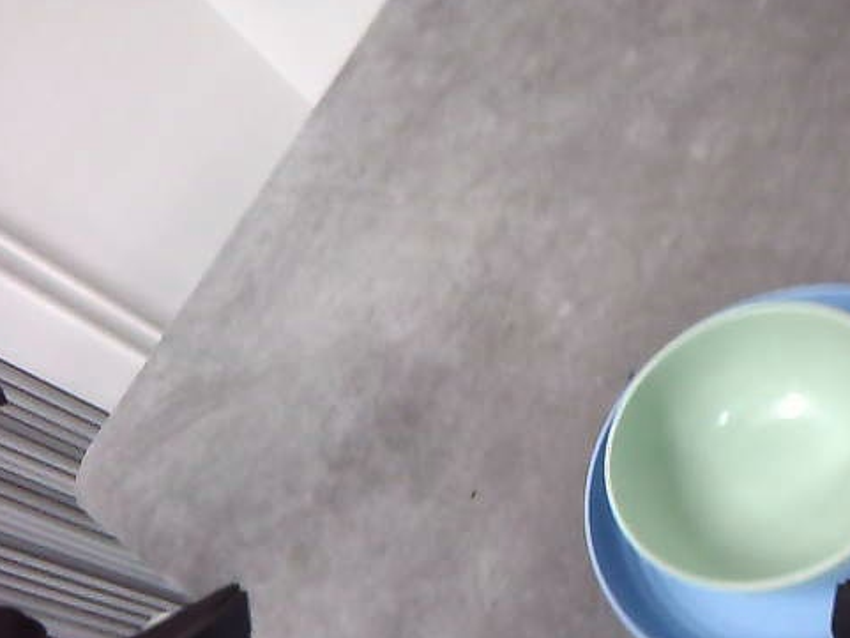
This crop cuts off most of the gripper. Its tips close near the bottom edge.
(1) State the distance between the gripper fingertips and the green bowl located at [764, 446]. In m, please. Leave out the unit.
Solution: 0.30
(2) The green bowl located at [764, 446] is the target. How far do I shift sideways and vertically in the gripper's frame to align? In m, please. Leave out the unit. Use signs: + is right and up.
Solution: 0.11, -0.09
